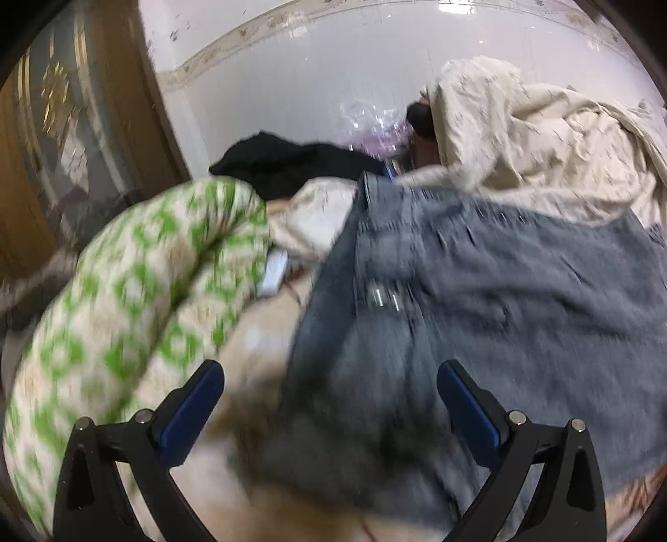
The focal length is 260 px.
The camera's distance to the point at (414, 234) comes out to 25.7 centimeters.
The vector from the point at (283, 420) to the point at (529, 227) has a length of 34.7 centimeters.
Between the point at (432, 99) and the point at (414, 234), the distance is 23.0 centimeters.
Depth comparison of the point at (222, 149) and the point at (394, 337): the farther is the point at (222, 149).
